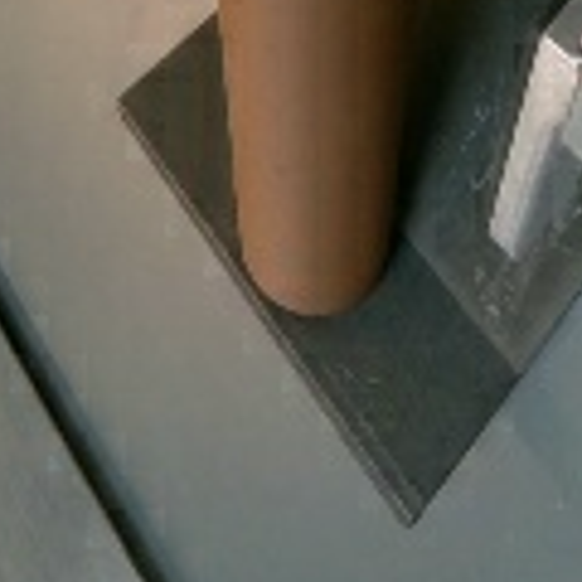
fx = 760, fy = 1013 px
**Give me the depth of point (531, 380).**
around 20.1 cm

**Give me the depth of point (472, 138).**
around 19.1 cm

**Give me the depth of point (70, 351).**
around 30.8 cm

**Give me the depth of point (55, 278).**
around 30.6 cm

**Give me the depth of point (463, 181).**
around 19.5 cm

